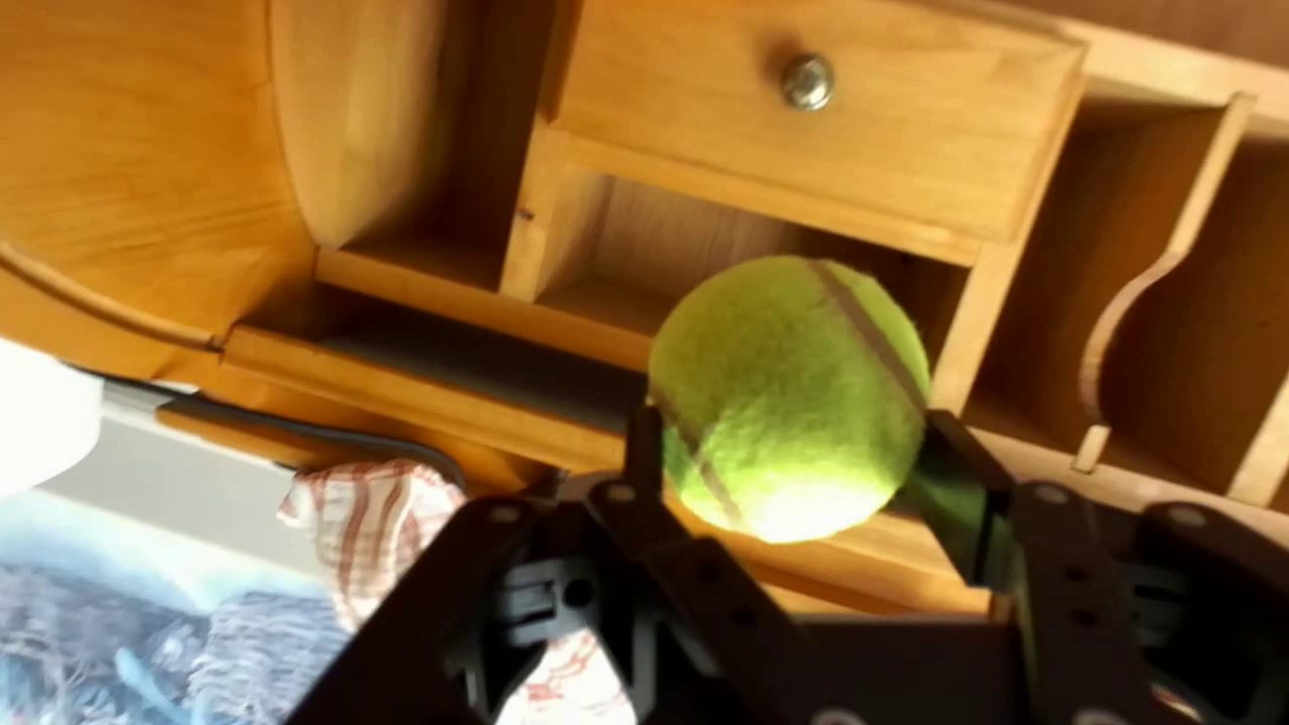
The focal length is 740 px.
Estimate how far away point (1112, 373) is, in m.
0.459
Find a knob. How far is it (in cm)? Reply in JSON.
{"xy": [808, 74], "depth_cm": 29.7}
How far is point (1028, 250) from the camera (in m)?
0.462
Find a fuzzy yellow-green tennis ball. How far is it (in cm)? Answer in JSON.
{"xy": [790, 379], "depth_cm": 14.8}
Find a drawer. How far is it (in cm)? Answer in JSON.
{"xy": [928, 139], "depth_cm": 31.3}
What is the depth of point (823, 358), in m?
0.149
